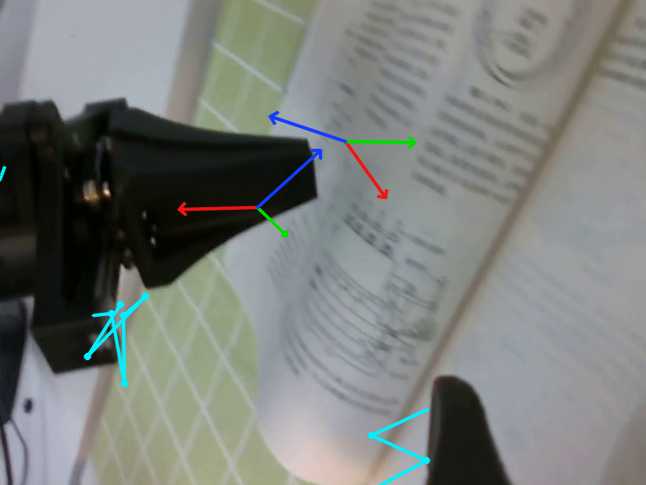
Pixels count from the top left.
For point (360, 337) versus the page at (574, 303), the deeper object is point (360, 337).
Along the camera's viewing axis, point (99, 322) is 7 inches out.
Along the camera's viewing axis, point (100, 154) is 9 inches out.
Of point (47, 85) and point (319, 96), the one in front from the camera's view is point (319, 96).
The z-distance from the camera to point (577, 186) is 8 inches.
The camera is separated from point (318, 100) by 13 inches.
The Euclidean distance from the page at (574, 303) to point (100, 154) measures 7 inches.
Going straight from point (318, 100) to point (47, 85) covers 28 inches.
